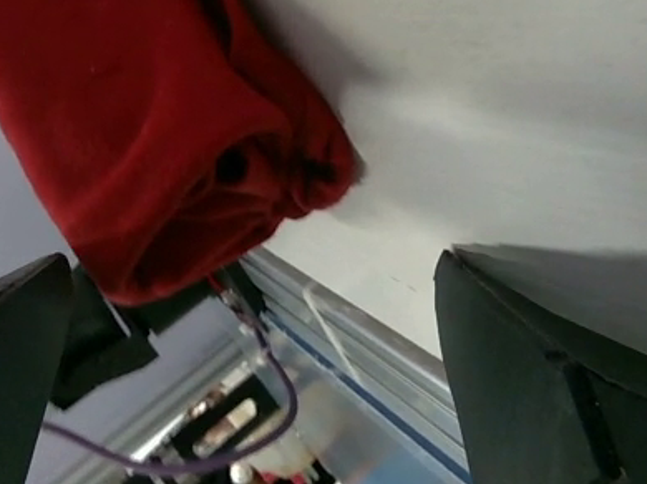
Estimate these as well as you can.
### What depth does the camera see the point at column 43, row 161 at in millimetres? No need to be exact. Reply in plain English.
It's 131 millimetres away.

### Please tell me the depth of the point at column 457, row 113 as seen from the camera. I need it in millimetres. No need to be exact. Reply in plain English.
I'd estimate 109 millimetres.

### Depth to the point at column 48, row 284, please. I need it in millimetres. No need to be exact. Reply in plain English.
Maybe 134 millimetres.

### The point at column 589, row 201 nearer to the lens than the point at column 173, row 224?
yes

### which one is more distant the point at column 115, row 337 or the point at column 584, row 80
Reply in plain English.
The point at column 115, row 337 is further away.

